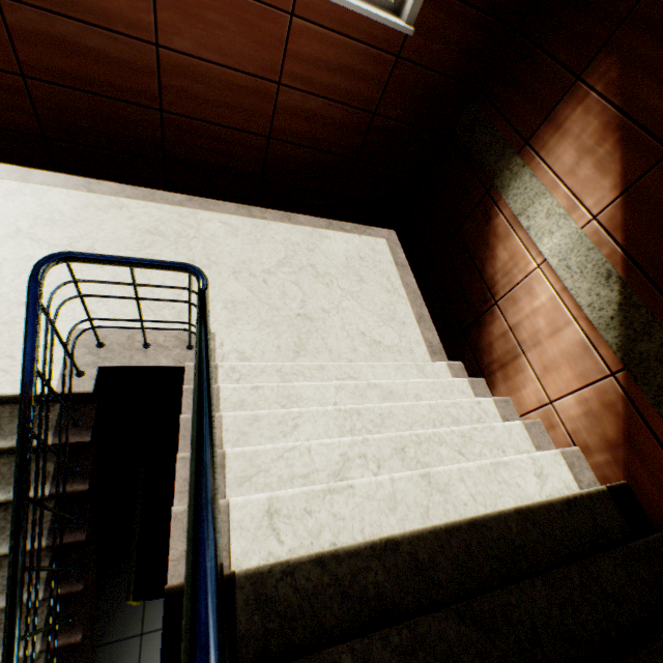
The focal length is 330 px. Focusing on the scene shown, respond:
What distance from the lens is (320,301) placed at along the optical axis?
358cm

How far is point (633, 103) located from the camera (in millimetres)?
2195

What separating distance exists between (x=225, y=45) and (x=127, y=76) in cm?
87

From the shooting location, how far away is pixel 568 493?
1.97 meters

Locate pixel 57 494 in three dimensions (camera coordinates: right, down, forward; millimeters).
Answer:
(-1708, 1017, 2066)

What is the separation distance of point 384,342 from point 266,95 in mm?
2658

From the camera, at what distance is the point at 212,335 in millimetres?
2934

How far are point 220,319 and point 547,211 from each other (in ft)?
9.60

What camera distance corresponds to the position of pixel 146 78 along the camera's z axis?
9.35 feet

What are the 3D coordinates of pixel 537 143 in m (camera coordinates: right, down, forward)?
(1.75, -1.60, 2.82)

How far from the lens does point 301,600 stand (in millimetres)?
1262

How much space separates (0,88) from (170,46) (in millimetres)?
1453

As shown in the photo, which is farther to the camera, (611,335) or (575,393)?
(575,393)

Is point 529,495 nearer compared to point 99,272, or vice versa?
point 529,495

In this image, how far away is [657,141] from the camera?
81.6 inches

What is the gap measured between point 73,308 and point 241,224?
1899mm

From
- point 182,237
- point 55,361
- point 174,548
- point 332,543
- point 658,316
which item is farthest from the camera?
point 182,237

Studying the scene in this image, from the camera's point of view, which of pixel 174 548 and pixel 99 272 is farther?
pixel 99 272

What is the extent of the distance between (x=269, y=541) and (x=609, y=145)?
326 cm

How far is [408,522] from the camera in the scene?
173 cm

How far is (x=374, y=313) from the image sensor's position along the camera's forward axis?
148 inches

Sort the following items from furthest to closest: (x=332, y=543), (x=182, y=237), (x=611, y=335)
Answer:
(x=182, y=237), (x=611, y=335), (x=332, y=543)

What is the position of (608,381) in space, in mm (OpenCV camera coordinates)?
(1902, 345, 2275)
